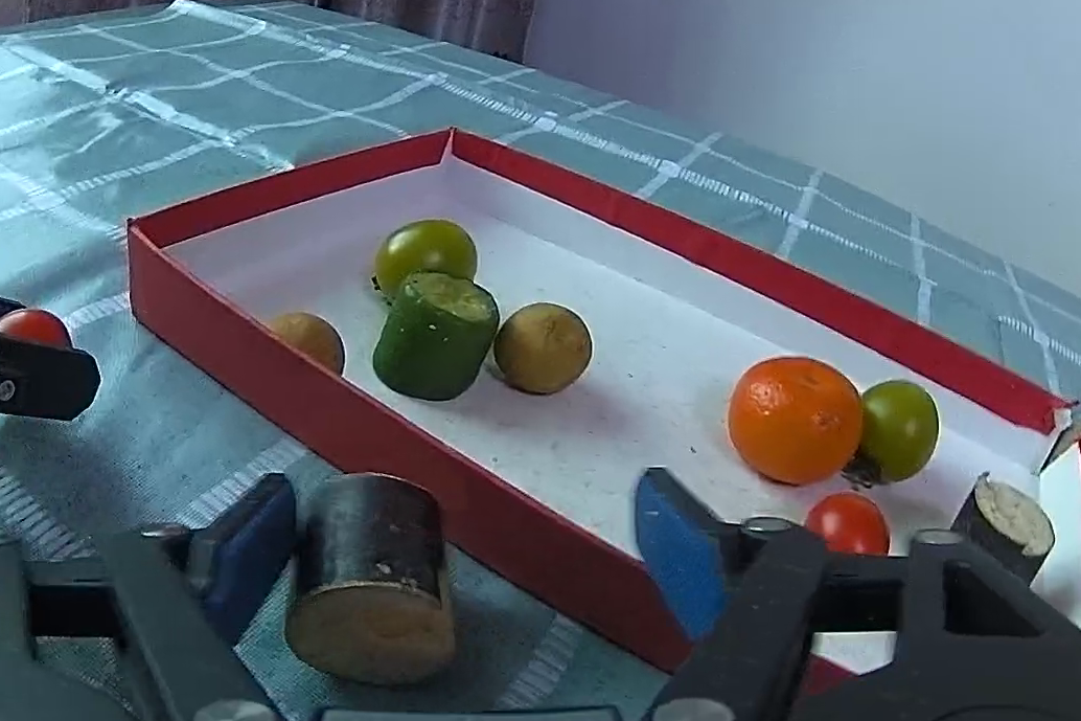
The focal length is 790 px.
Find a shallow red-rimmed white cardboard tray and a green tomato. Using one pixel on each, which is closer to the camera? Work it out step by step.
Shallow red-rimmed white cardboard tray: at (662, 292), depth ≈ 33.5 cm
Green tomato: at (430, 245), depth ≈ 26.9 cm
Compare the depths: 26.9 < 33.5
Closer to the camera: green tomato
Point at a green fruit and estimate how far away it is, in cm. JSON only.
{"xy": [900, 415], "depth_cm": 23.2}
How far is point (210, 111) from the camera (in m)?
0.44
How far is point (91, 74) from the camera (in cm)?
46.1
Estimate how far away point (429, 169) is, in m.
0.37
